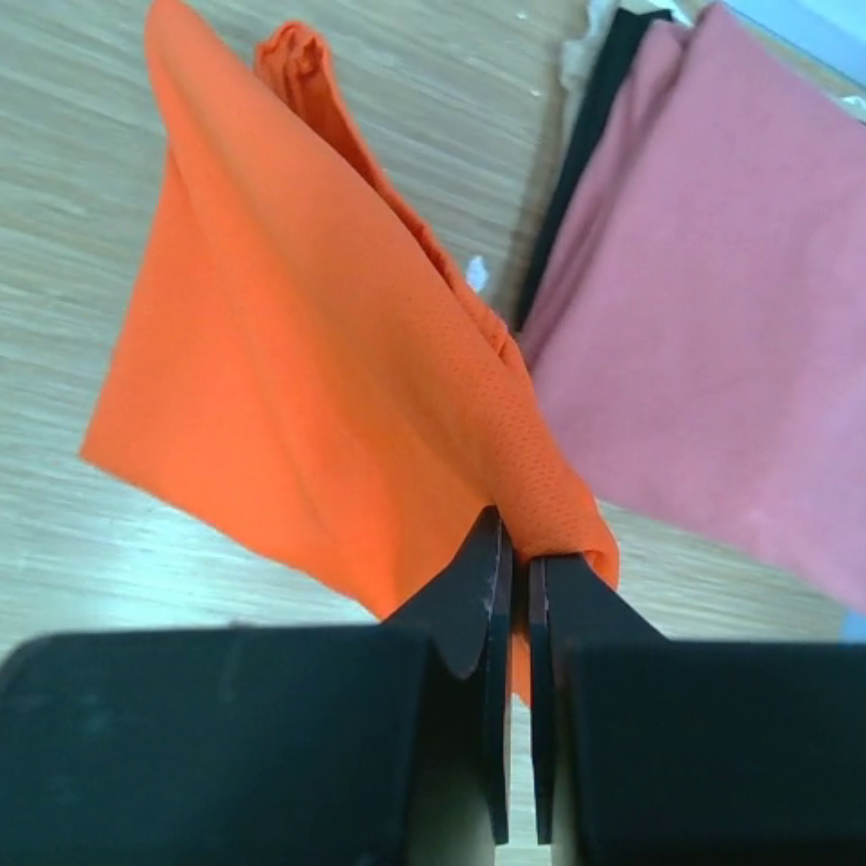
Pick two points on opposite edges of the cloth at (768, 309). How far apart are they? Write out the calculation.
Physical size: about 20.8 cm
Opposite edges: (669, 522), (856, 122)
Size in pixels = sqrt((856 - 669)^2 + (522 - 122)^2) = 442 px
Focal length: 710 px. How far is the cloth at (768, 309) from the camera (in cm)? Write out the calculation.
Depth = focal length * physical size / size in pixels = 710 * 20.8 / 442 = 33.4 cm
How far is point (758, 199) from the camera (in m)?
0.320
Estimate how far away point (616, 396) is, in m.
0.318
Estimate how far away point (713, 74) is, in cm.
30.0
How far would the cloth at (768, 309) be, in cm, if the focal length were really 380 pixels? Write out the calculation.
Depth = focal length * physical size / size in pixels = 380 * 20.8 / 442 = 17.9 cm
